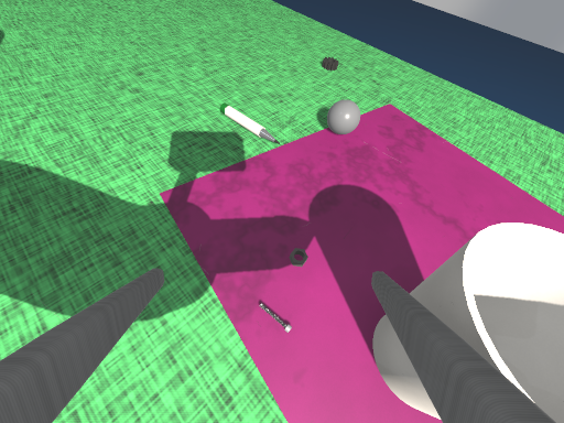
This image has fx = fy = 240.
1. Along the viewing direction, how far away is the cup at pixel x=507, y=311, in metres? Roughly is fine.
0.13 metres
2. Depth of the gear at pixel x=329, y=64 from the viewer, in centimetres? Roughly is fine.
40 centimetres
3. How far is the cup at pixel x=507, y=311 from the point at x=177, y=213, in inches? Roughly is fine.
9 inches
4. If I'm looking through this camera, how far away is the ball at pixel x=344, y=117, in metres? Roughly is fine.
0.27 metres
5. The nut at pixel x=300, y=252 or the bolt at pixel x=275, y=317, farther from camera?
the nut
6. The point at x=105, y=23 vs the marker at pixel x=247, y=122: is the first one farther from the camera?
yes
